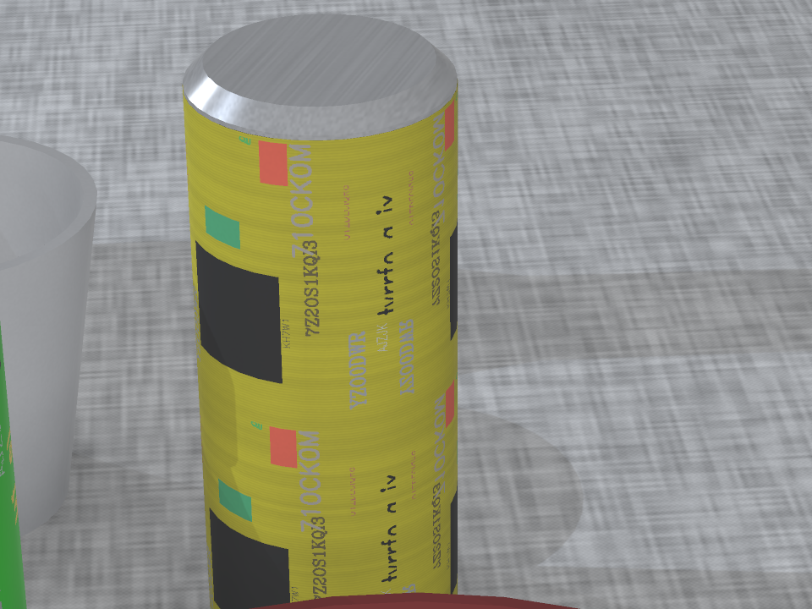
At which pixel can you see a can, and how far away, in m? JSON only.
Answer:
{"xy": [325, 309], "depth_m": 0.511}

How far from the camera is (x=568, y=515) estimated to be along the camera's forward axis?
61.8 cm

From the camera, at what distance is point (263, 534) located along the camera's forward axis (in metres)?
0.540

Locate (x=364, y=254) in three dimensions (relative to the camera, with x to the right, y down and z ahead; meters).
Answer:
(-0.008, -0.010, 0.507)

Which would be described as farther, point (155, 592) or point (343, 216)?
point (155, 592)

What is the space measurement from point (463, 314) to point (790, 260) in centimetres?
9.4

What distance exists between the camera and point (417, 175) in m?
0.506

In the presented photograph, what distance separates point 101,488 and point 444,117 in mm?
165

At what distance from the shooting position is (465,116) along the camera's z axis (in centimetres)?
81.3

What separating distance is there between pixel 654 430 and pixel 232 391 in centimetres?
15.5

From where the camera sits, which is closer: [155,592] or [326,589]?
[326,589]

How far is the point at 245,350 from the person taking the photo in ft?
1.710

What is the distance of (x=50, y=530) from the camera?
61.5cm

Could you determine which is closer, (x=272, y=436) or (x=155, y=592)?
(x=272, y=436)

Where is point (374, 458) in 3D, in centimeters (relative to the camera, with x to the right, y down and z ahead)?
(-0.6, 3.0, 53.0)

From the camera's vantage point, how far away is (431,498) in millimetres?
544

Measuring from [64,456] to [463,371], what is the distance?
0.113m

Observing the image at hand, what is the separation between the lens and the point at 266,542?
0.540 metres
